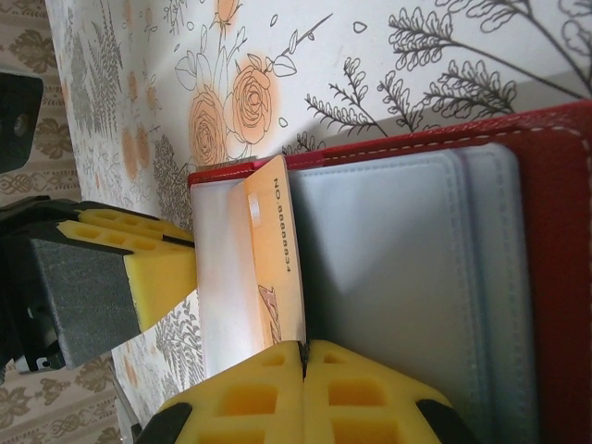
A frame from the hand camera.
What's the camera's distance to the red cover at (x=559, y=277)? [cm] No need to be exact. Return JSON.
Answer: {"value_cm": 5}
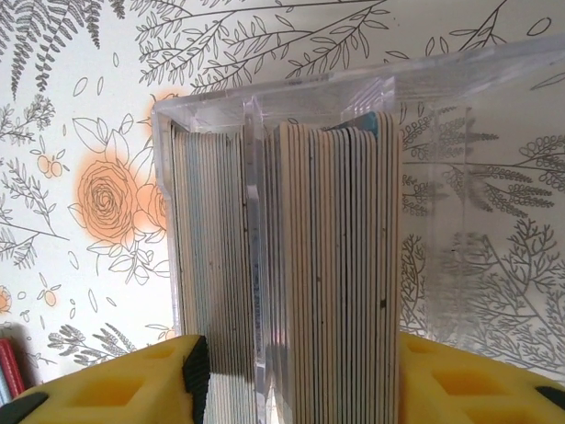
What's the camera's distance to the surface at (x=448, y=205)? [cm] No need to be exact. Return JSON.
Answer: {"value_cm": 12}
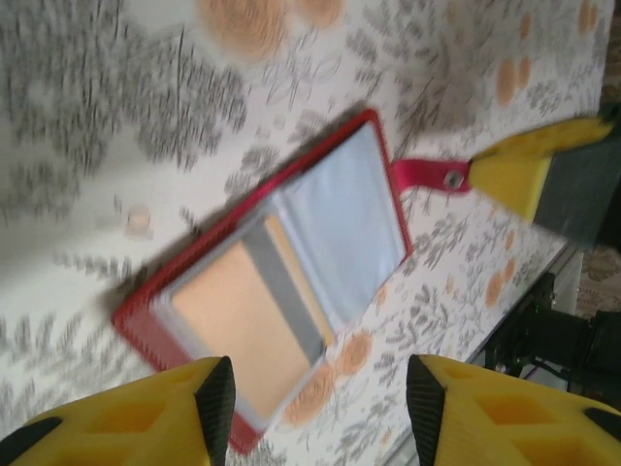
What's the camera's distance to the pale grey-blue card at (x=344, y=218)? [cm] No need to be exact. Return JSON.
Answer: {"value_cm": 20}
